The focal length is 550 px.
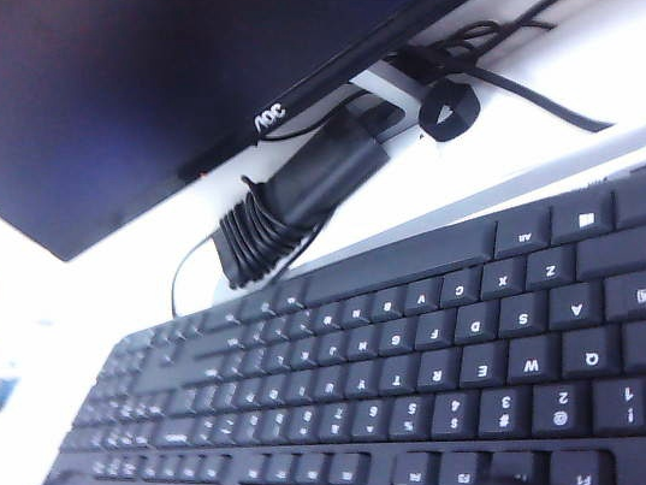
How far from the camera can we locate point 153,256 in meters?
0.599

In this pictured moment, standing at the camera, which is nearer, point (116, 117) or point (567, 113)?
point (567, 113)

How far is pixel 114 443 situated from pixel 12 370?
447mm

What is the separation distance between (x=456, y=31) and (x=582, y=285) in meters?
0.223

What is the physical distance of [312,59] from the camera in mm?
287

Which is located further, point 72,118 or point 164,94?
point 72,118

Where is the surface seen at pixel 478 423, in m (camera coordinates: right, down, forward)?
(0.053, 0.062, 0.185)

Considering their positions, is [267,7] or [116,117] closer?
[267,7]

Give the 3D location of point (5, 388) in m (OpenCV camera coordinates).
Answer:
(-0.441, 0.202, 0.769)

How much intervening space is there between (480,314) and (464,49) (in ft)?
0.690

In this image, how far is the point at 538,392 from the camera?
17.6 centimetres

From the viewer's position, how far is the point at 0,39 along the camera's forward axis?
0.318 meters

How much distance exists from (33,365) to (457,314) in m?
0.595

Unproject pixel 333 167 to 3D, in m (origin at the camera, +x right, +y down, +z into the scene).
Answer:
(0.008, -0.051, 0.379)

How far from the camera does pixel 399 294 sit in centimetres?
24.9

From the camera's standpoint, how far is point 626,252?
18.6cm

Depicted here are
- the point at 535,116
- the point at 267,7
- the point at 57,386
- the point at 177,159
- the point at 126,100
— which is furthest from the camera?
the point at 57,386

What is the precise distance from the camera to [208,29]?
28.6cm

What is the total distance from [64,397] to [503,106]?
18.16 inches

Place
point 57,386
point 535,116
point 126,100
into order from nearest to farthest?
point 535,116, point 126,100, point 57,386

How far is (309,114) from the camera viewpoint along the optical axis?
1.379ft

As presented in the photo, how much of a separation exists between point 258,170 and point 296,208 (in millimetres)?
102

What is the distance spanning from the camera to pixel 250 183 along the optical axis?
0.428 m
